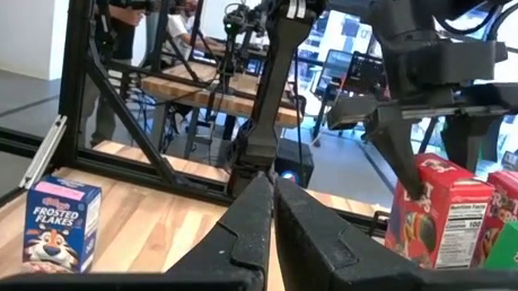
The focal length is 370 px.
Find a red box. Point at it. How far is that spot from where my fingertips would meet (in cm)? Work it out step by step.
Where the fingertips would meet: pixel (279, 197), depth: about 10.9 cm
Red box: pixel (440, 221), depth: about 31.2 cm
Ahead = object depth - fingertip depth = 31.2 - 10.9 = 20.3 cm
Right of the fingertips: about 15.8 cm
Down from the fingertips: about 5.5 cm
Total distance = sqrt(ahead^2 + right^2 + down^2) = sqrt(20.3^2 + 15.8^2 + 5.5^2) = 26.3 cm
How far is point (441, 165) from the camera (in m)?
0.34
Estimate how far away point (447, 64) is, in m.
0.30
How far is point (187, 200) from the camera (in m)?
0.73
